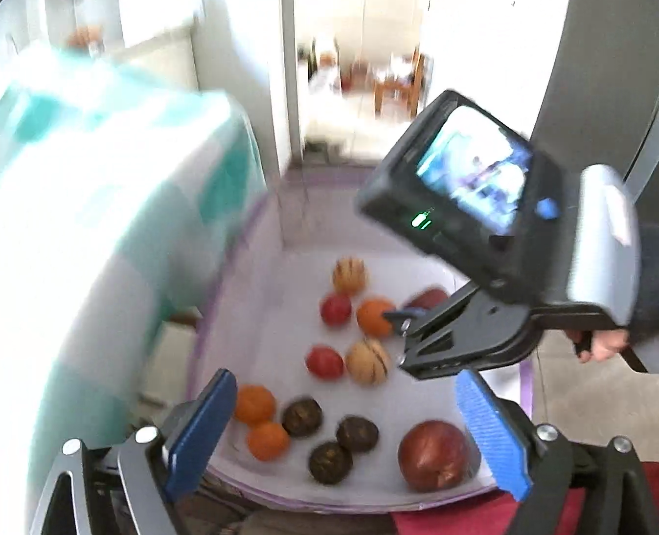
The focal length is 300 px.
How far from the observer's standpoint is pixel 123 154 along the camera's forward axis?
7.15 inches

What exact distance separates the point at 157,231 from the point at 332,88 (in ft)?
8.330

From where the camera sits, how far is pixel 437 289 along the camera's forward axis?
33.0 centimetres

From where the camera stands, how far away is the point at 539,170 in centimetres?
11.1

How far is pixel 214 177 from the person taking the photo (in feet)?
0.669

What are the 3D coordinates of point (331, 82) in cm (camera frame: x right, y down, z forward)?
(-0.6, -155.1, 218.1)

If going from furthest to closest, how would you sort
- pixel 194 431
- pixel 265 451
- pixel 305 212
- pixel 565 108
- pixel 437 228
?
pixel 565 108, pixel 305 212, pixel 265 451, pixel 437 228, pixel 194 431

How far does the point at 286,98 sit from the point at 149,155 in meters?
1.253

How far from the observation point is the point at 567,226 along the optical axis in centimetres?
9.8

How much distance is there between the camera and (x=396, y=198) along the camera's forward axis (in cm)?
10.3

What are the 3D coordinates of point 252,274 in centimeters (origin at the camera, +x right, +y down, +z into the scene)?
(-8.3, 0.6, 31.5)

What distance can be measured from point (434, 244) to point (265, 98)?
1.204 m

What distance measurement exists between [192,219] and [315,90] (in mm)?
2538

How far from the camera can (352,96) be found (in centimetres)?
221.9

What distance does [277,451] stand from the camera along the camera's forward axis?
237mm

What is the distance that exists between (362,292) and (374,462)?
208 millimetres

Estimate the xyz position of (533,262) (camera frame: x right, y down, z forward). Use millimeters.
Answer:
(75, -3, 94)

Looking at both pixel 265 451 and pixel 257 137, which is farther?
pixel 257 137

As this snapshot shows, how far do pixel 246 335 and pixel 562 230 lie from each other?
0.942 feet

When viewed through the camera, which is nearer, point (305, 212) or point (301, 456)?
point (301, 456)

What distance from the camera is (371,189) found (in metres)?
0.109

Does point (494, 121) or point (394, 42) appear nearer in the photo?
point (494, 121)

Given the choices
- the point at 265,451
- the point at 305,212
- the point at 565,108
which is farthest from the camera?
the point at 565,108
